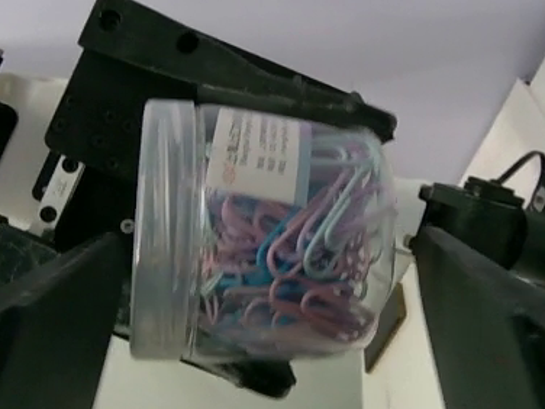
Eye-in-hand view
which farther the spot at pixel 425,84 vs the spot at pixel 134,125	The spot at pixel 425,84.
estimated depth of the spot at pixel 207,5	0.70 m.
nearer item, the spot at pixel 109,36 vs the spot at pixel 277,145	The spot at pixel 277,145.
